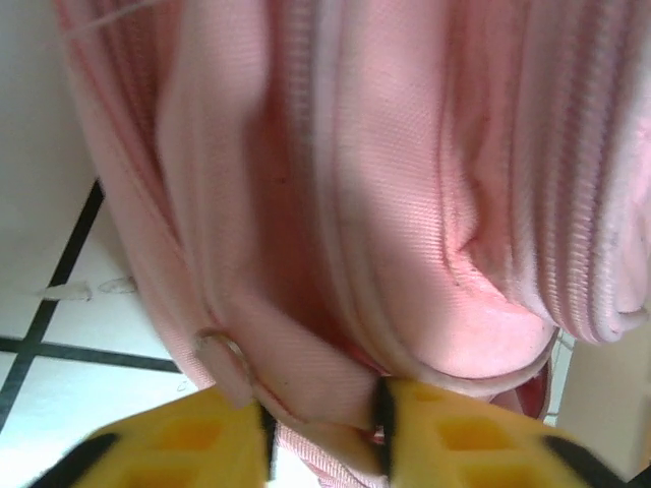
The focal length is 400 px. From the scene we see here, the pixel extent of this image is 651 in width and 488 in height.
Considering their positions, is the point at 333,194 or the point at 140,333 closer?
the point at 333,194

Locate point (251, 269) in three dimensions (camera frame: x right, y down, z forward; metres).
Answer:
(-0.013, 0.004, 0.072)

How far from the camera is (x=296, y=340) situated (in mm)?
76

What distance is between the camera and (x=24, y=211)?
3.85 inches

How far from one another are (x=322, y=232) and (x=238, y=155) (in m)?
0.02

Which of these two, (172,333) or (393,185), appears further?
(172,333)

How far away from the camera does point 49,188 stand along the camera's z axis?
0.10m

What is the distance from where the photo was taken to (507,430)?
2.59 inches

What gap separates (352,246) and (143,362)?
0.287 ft

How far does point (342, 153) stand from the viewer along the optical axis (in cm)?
6.6

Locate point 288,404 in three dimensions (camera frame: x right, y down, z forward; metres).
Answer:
(-0.007, 0.030, 0.075)

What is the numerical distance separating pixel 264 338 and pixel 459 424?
0.04 metres

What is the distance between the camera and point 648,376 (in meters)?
0.61

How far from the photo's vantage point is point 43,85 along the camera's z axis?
0.317 ft

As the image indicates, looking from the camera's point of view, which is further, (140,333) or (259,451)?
(140,333)

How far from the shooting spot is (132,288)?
11.9cm
